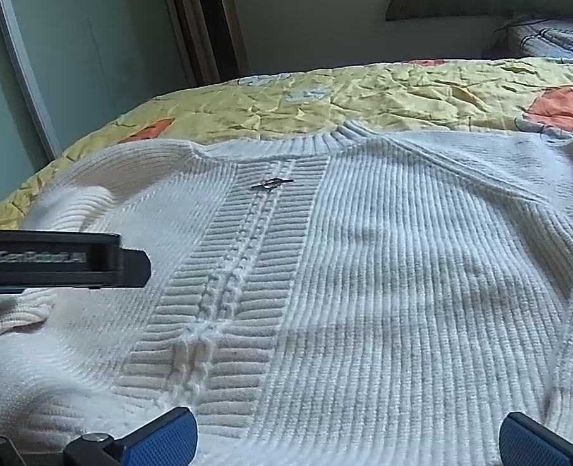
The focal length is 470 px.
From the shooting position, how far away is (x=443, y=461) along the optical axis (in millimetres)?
150

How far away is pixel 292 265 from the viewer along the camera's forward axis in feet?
0.939

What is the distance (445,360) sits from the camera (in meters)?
0.195

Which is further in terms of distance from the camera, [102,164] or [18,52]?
[18,52]

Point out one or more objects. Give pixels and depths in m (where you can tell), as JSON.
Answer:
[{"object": "cream knit sweater", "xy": [392, 310], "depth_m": 0.231}, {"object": "glass sliding door", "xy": [62, 5]}]

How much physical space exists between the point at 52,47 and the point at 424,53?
43.97 inches

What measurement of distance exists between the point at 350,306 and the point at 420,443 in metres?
0.092

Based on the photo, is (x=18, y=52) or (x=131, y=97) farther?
(x=131, y=97)

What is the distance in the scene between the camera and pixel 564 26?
102.4 cm

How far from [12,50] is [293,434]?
1120 mm

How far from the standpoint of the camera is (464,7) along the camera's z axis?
1.302 metres

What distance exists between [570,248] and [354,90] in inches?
19.03

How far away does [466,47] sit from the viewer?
136.8cm

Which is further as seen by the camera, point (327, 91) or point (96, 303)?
point (327, 91)

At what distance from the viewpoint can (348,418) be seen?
0.180 metres

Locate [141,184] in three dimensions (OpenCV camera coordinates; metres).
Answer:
(-0.149, -0.052, 0.464)

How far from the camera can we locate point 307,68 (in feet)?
5.055

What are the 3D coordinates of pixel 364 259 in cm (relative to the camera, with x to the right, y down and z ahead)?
(4.5, 1.5, 27.2)
